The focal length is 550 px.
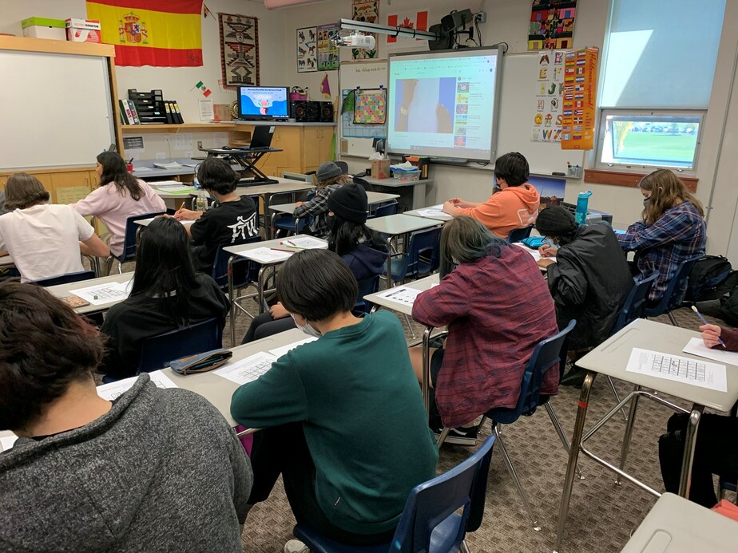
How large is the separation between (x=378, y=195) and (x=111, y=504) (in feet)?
15.8

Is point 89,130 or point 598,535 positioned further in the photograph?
point 89,130

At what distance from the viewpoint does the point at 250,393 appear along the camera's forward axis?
1357mm

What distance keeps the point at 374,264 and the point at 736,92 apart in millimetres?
3673

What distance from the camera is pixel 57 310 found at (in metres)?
0.93

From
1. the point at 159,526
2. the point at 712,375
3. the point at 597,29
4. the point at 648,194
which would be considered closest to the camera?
the point at 159,526

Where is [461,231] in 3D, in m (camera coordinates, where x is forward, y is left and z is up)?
(2.02, -0.34, 0.17)

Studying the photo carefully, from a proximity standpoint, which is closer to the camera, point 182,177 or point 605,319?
point 605,319

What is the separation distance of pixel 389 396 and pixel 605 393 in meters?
2.38

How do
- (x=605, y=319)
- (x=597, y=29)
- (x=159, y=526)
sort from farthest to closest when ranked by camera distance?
(x=597, y=29), (x=605, y=319), (x=159, y=526)

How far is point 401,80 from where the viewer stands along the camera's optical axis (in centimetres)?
696

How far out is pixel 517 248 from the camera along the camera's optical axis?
2.07 m

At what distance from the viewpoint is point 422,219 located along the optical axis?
440 centimetres

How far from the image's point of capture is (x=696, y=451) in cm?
180

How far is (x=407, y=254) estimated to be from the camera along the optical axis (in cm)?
390

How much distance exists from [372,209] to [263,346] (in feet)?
11.0

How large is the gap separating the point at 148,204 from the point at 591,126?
418 cm

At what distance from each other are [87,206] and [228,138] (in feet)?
14.0

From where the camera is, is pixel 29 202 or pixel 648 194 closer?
pixel 29 202

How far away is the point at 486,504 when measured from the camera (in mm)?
2244

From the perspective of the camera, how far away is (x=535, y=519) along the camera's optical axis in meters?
2.16

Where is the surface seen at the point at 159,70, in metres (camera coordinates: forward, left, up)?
(7.16, 2.75, 2.70)

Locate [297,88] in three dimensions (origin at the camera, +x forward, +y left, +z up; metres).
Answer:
(8.32, 1.09, 2.86)
